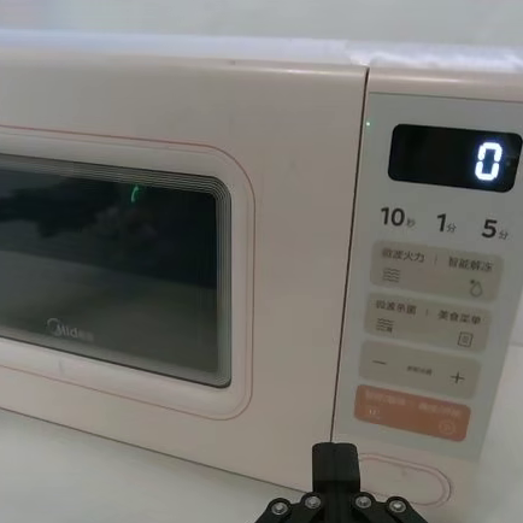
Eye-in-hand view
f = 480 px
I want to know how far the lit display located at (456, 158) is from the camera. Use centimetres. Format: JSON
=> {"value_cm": 19.9}
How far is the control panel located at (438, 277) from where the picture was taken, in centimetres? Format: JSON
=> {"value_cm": 21.9}
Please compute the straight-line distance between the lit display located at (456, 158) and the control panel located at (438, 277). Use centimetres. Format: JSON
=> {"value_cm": 5.4}
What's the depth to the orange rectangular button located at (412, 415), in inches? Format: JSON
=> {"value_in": 9.8}
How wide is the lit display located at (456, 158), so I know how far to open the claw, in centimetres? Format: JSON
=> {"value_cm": 2.3}
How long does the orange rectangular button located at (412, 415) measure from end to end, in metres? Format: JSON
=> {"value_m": 0.059}
